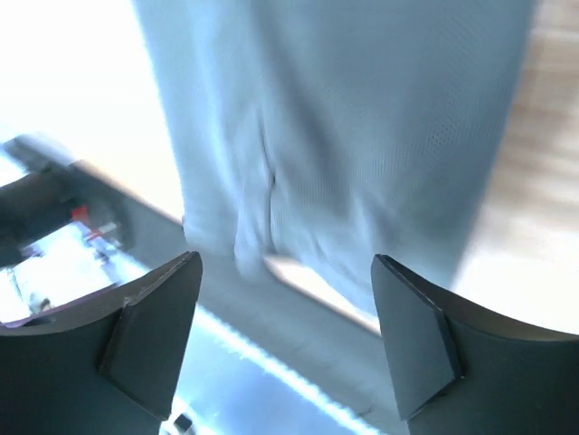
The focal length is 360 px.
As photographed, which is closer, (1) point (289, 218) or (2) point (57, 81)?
(1) point (289, 218)

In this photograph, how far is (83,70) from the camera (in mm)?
272

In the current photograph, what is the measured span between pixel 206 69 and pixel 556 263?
0.187 m

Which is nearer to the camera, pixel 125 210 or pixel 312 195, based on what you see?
pixel 312 195

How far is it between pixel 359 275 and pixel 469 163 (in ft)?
0.280

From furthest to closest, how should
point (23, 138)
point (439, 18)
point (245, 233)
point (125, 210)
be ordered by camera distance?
1. point (23, 138)
2. point (125, 210)
3. point (245, 233)
4. point (439, 18)

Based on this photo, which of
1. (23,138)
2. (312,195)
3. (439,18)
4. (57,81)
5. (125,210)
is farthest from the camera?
(23,138)

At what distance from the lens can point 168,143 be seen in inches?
10.06

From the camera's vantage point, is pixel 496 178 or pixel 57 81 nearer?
pixel 496 178

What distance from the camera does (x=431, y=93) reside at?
0.130 meters

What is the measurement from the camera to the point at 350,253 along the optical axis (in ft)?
0.624

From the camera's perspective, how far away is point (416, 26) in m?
0.122

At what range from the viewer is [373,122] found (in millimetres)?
150

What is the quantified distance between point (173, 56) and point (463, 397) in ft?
0.675

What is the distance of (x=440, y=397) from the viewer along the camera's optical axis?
81 mm

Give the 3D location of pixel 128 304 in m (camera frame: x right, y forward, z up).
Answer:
(-0.040, 0.086, -0.021)

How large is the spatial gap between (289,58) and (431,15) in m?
0.063

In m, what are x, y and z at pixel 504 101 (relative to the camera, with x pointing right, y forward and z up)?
(0.073, 0.120, 0.040)

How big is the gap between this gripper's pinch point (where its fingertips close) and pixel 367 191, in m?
0.051

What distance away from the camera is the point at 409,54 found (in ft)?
0.419

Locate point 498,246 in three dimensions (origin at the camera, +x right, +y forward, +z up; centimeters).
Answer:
(8.8, 14.9, -1.3)

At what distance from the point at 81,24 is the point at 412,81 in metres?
0.235

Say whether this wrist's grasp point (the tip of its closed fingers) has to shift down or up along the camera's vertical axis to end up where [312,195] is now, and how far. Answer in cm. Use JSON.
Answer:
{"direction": "up", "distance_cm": 2.9}

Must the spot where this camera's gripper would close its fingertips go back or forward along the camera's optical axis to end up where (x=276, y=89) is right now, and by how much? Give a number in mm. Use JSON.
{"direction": "forward", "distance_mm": 20}

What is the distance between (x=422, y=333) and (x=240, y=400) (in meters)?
0.420

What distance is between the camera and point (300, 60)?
0.156 m

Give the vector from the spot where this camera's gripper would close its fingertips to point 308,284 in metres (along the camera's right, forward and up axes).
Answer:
(0.015, 0.090, -0.027)
